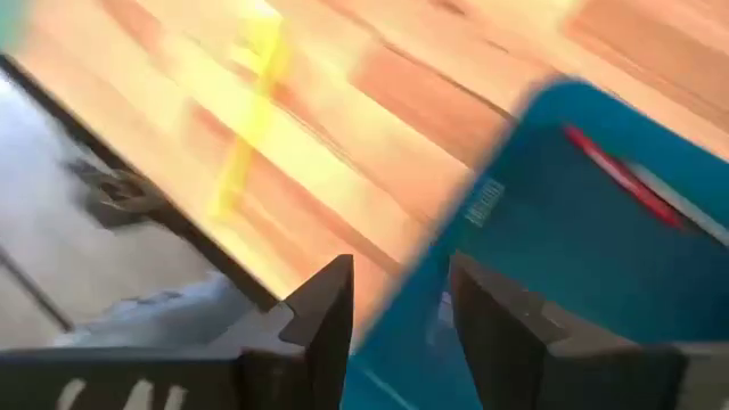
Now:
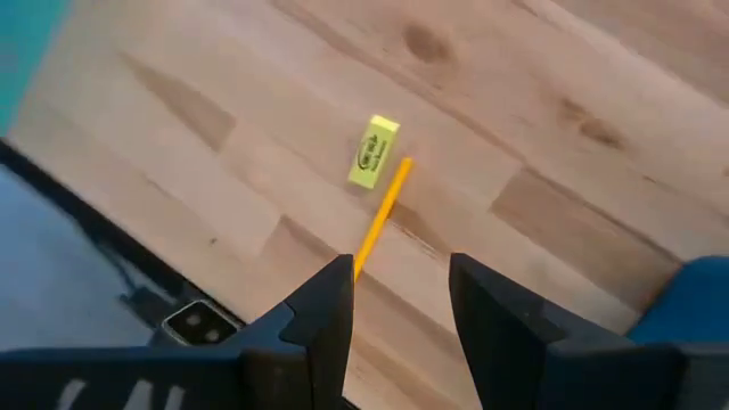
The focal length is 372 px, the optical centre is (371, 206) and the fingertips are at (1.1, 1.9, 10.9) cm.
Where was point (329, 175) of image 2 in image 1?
[224, 61]
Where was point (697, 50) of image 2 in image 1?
out of view
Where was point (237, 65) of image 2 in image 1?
out of view
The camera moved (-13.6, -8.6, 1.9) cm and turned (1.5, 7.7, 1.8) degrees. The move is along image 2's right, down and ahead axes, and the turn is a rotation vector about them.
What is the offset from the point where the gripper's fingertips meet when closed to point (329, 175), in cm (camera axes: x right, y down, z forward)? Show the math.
Same point in image 1: (224, 61)
Lens distortion: small
Without the rotation = (224, 61) rotated by (-1.5, -7.7, -1.8) degrees = (160, 69)
Disparity in x = 160 - 329 = -169 px
Pixels from centre = 160 - 371 = -211 px
Depth = (focal length * move right - pixels from centre * move ahead) / disparity = (372 * (-13.6) - (-211) * 1.9) / (-169) = (-5059.2 - (-400.9)) / (-169) = -4658.3 / (-169) = 27.6 cm
Right of the camera = (x - centre x) * depth / focal length = (329 - 371) * 27.6 / 372 = -3.1 cm
Down from the camera = (y - centre y) * depth / focal length = (175 - 206) * 27.6 / 372 = -2.3 cm
Offset = (right, down, depth) - fingertips = (-3.1, -2.3, 27.6) - (1.1, 1.9, 10.9) = (-4.2, -4.2, 16.7) cm
Between the fingers? no
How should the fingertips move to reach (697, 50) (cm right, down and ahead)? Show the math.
Same point in image 1: out of view, so can't triangulate
Depth: about 22.3 cm
Right of the camera: about 19.8 cm
Down from the camera: about -9.4 cm
Offset = (right, down, depth) - fingertips = (19.8, -9.4, 22.3) - (1.1, 1.9, 10.9) = (18.7, -11.3, 11.4) cm
Between the fingers? no
